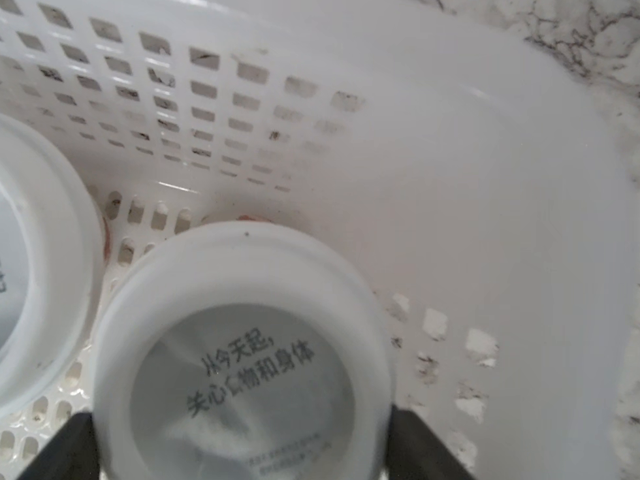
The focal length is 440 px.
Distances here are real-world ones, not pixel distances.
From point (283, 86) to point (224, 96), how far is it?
1.7 cm

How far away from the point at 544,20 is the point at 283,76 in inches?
6.29

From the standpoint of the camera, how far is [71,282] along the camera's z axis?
3.46 inches

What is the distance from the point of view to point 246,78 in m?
0.097

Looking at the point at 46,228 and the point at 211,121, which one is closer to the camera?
the point at 46,228

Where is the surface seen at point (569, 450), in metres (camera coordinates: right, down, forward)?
(0.043, 0.035, 0.094)

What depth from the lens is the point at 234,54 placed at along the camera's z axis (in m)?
0.083

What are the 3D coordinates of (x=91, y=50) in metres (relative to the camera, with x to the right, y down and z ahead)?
(-0.053, -0.041, 0.090)

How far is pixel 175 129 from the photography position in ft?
0.425

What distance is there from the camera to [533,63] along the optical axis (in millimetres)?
84

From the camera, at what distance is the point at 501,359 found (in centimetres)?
10.3

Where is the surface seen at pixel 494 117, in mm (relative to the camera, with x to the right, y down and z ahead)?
(31, -22, 89)

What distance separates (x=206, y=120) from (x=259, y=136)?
0.052 feet

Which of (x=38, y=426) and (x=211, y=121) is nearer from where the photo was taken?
(x=211, y=121)

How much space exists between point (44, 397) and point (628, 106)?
268 millimetres

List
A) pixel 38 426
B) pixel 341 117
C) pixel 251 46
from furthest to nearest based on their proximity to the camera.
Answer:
1. pixel 38 426
2. pixel 341 117
3. pixel 251 46

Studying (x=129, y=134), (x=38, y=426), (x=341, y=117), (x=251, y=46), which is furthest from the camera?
(x=38, y=426)

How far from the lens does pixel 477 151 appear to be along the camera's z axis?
0.098 metres

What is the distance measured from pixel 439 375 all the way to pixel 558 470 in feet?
0.095

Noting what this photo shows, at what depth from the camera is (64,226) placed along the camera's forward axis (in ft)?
0.288

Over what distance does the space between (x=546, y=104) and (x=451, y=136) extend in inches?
0.70

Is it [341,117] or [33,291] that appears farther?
[341,117]

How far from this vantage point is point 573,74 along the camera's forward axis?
0.675ft
